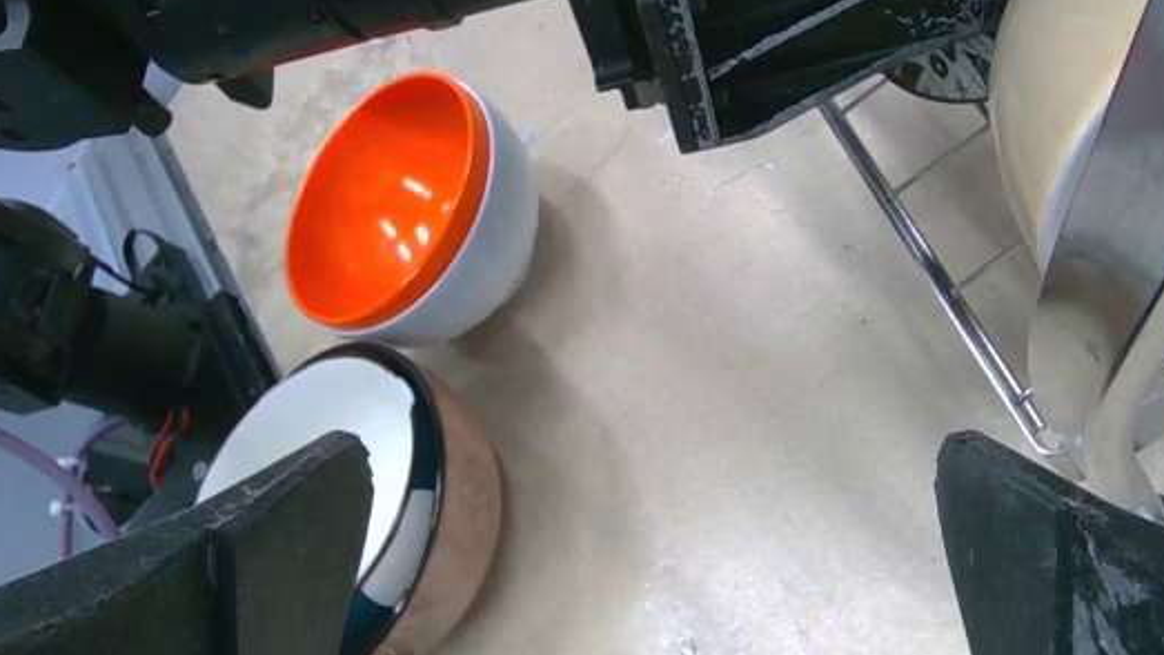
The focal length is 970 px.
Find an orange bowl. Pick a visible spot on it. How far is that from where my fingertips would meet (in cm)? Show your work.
Where the fingertips would meet: at (653, 449), depth ≈ 15.0 cm
Orange bowl: at (386, 210), depth ≈ 42.2 cm
Forward = object depth − fingertip depth = 42.2 − 15.0 = 27.2 cm
Right of the fingertips ≈ -12.0 cm
Down from the fingertips ≈ -7.6 cm
Distance = √(forward² + right² + down²) = √(27.2² + (-12.0)² + (-7.6)²) = 30.7 cm
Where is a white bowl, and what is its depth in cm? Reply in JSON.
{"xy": [477, 284], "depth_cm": 37.7}
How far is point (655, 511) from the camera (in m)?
0.36
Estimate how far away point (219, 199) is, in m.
0.60
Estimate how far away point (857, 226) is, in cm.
34.9
